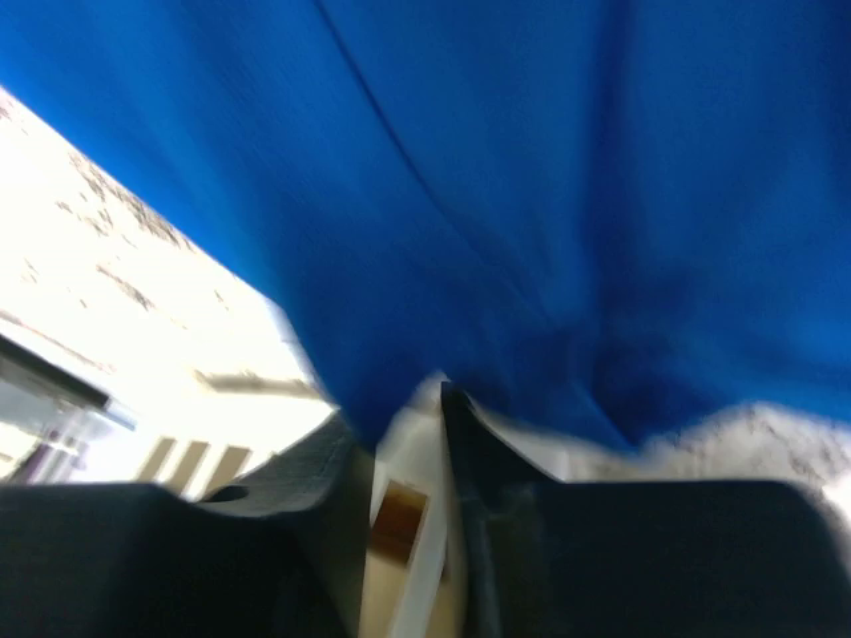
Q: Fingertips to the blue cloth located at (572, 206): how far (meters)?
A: about 0.084 m
